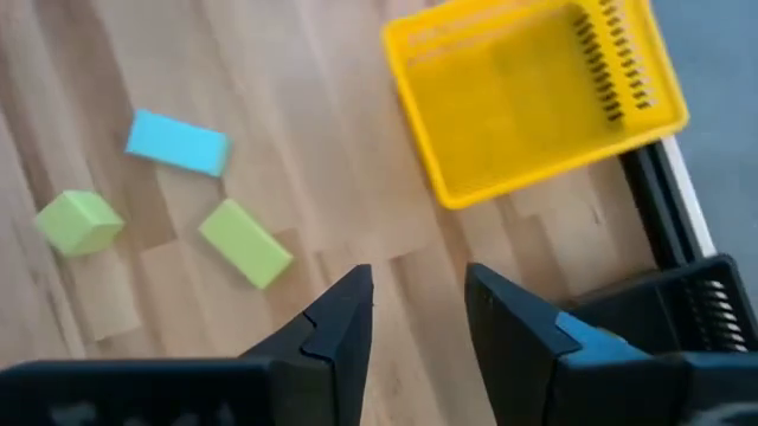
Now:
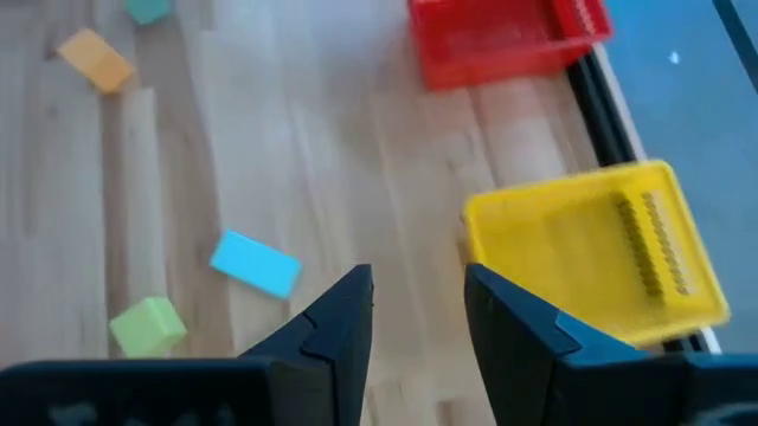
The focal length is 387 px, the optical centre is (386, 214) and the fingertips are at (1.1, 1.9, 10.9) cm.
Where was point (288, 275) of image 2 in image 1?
[216, 151]
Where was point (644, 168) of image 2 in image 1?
out of view
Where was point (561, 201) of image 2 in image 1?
[506, 24]
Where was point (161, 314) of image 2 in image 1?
[85, 205]
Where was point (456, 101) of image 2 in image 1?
out of view
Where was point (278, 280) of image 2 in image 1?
[207, 158]
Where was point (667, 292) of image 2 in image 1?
[627, 112]
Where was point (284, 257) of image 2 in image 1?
[209, 133]
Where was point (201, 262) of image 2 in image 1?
[120, 149]
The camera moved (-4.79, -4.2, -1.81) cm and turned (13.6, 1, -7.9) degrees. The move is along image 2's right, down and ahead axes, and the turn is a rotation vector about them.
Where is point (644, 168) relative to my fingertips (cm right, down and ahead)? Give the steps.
Same point in image 1: out of view, so can't triangulate
Depth ≈ 26.7 cm
Right of the camera ≈ 18.1 cm
Down from the camera ≈ -3.2 cm
From the fingertips = (right, down, depth) - fingertips = (18.1, -3.2, 26.7) - (1.1, 1.9, 10.9) = (17.0, -5.1, 15.8) cm
If I closed now, would that point be between the fingertips? no
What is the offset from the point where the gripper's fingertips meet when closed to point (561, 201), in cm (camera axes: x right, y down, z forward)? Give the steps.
Same point in image 1: (506, 24)
Lens distortion: small
With the camera's turn undone = (506, 24) rotated by (-13.6, -1, 7.9) degrees = (507, 144)
Shift in y = 144 - 201 = -57 px
Pixels from centre = 144 - 214 = -70 px
Depth = (focal length * move down - pixels from centre * move ahead) / shift = (387 * (-4.2) - (-70) * (-1.81)) / (-57) = (-1625.4 - 126.7) / (-57) = -1752.1 / (-57) = 30.7 cm
Right of the camera = (x - centre x) * depth / focal length = (561 - 386) * 30.7 / 387 = 13.9 cm
Down from the camera = (y - centre y) * depth / focal length = (201 - 214) * 30.7 / 387 = -1.0 cm
From the fingertips = (right, down, depth) - fingertips = (13.9, -1.0, 30.7) - (1.1, 1.9, 10.9) = (12.8, -2.9, 19.8) cm
If I closed now, would that point be between the fingertips? no
